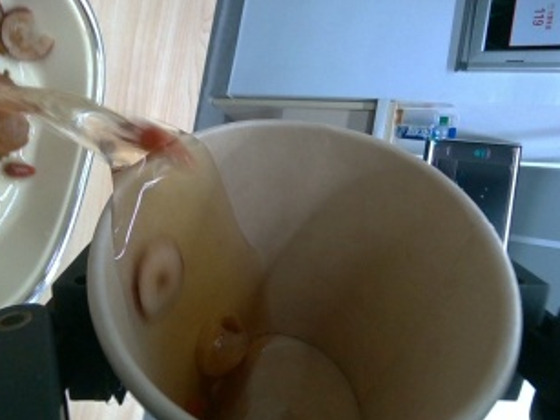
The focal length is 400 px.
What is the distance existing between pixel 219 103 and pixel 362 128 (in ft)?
1.962

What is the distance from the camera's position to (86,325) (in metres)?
0.069

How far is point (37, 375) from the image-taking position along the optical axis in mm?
51

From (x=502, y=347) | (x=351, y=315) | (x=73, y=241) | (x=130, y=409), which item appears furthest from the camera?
(x=130, y=409)

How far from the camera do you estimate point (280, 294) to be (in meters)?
0.134

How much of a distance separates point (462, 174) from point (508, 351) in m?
1.803

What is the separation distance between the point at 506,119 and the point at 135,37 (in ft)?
4.652

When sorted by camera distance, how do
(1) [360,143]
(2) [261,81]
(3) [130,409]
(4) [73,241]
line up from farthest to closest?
1. (2) [261,81]
2. (3) [130,409]
3. (4) [73,241]
4. (1) [360,143]

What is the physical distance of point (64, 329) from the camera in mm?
68

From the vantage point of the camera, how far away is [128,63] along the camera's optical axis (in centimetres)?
35.0

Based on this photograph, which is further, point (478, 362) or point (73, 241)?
point (73, 241)

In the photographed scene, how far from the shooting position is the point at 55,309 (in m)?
0.067

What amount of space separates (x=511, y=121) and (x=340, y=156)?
157.9 cm

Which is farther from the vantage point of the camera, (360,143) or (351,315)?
(351,315)

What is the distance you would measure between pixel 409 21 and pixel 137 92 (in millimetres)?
1319

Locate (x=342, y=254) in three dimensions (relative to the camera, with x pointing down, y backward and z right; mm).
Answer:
(13, -115, 17)

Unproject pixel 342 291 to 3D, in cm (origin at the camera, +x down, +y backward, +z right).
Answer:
(2.4, -12.1, 1.8)

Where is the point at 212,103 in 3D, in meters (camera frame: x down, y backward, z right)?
(-0.446, -1.641, -0.284)

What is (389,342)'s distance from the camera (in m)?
0.101

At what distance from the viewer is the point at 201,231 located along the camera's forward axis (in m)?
0.097

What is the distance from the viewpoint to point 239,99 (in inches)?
62.93

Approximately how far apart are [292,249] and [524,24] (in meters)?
1.502

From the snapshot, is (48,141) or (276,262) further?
(48,141)
